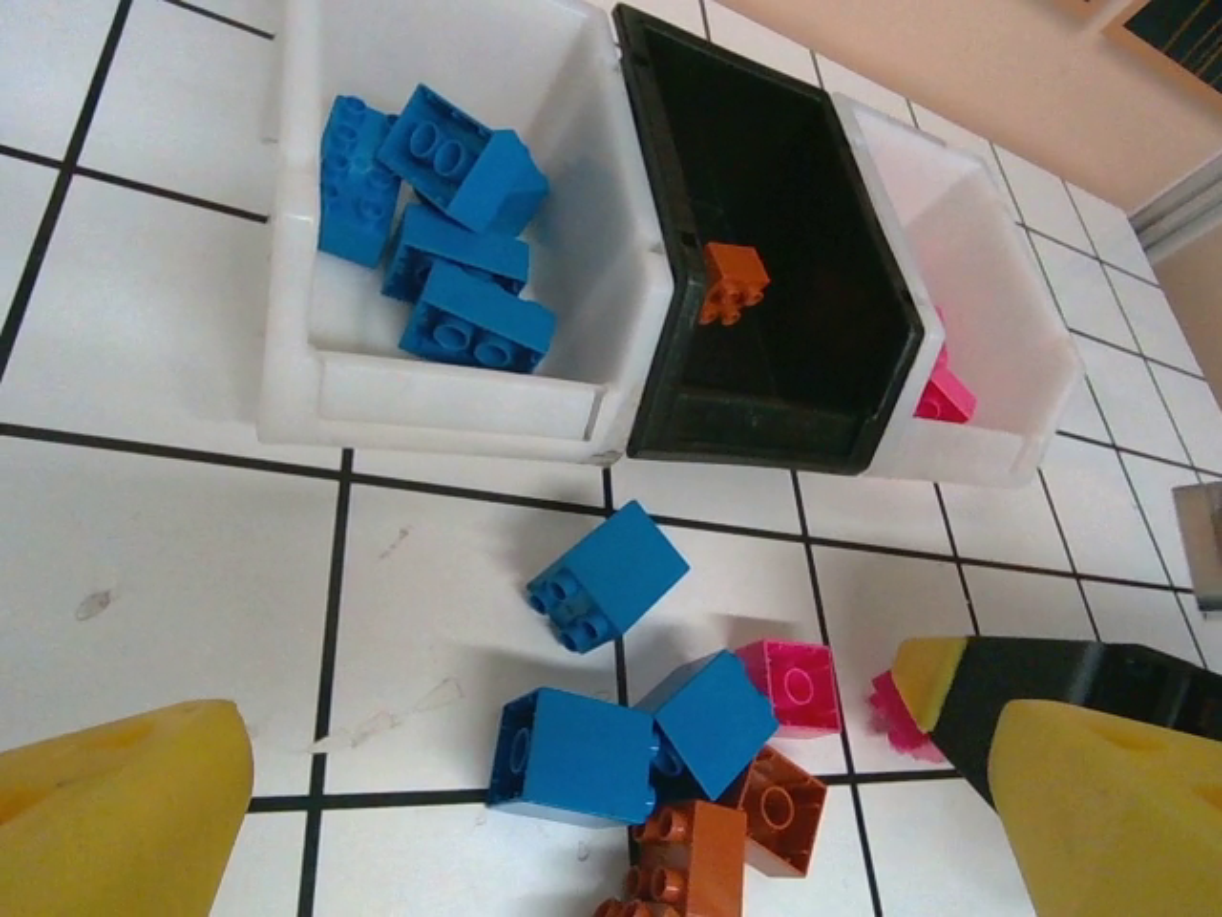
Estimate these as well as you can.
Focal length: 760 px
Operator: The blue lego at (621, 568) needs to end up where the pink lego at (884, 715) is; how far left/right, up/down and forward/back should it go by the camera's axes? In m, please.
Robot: right 0.111 m, down 0.070 m, forward 0.062 m
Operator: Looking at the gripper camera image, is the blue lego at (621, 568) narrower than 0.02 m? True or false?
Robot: false
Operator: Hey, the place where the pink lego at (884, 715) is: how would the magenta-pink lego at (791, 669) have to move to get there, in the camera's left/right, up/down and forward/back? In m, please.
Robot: right 0.048 m, down 0.029 m, forward 0.035 m
